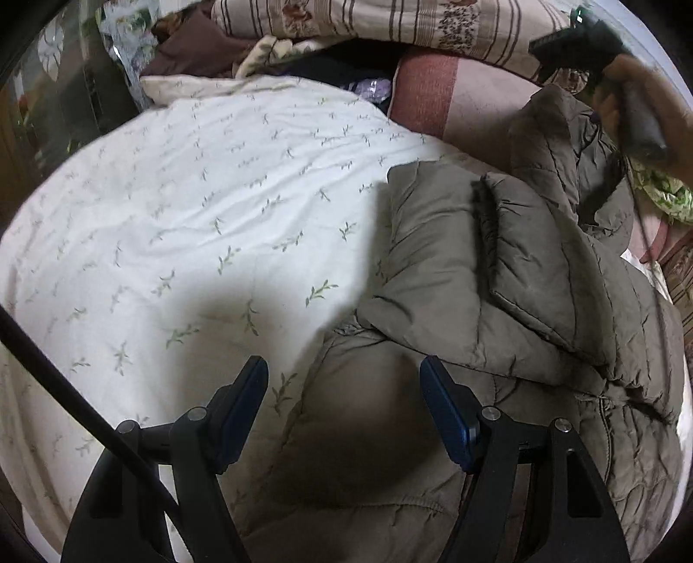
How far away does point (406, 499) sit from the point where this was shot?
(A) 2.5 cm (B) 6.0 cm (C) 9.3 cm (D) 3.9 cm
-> C
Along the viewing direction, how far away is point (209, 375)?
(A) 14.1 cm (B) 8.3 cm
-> A
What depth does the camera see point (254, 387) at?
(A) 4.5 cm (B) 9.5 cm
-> B
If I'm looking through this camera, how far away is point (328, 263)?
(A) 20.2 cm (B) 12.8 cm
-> A
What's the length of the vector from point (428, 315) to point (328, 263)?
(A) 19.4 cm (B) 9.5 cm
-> B
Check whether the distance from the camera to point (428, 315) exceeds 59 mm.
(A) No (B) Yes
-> B
